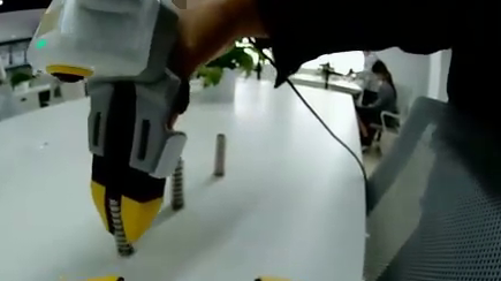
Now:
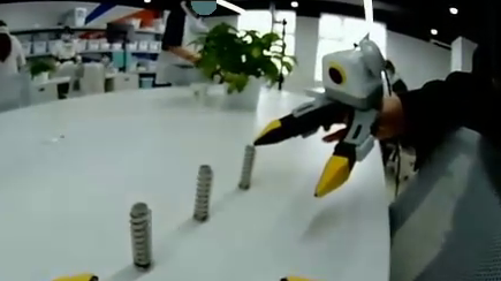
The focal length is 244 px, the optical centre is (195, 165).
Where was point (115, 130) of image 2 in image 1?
hidden
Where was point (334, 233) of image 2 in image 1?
[307, 210]
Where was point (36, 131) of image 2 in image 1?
[21, 141]
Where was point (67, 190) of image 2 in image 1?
[54, 192]
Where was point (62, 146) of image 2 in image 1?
[47, 153]
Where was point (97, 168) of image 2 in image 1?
[80, 170]
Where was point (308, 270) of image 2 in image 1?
[280, 245]
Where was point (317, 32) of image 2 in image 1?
hidden
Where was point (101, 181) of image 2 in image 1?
[85, 181]
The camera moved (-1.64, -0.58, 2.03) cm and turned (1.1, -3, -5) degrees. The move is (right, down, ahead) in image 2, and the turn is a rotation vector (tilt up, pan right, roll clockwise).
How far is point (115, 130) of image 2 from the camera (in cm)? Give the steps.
Match in image 1: hidden, so can't triangulate
Depth by eye ≈ 54.1 cm
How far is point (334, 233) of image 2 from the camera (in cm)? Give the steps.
Match in image 1: (307, 210)
Lens distortion: too large to triangulate
Depth by eye ≈ 23.4 cm
